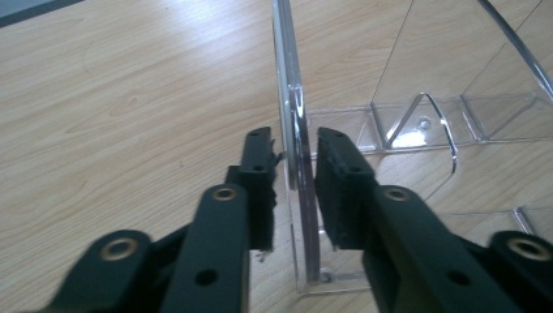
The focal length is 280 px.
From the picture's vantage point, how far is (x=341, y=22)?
30.6 cm

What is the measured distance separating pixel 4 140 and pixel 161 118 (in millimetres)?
139

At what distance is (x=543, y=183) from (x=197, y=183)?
0.257 meters

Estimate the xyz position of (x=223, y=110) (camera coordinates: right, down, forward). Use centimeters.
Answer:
(-4.7, -4.2, 25.4)

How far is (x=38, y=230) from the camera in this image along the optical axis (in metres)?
0.207

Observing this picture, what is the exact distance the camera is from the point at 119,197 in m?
0.217

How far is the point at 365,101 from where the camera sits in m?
0.251

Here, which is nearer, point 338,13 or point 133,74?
point 133,74

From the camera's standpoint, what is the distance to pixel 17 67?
11.65 inches

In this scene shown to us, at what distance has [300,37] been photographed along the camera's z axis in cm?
29.7

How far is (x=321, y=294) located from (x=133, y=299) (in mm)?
149

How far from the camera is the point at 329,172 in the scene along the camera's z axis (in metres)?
0.093

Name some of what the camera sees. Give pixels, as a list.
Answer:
- clear acrylic rack [296,150]

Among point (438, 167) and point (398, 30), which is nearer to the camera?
point (438, 167)

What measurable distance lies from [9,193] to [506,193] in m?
0.379

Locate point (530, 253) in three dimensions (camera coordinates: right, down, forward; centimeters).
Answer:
(5.3, 2.0, 5.9)

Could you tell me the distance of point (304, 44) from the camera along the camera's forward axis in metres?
0.291

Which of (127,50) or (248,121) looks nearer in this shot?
(248,121)
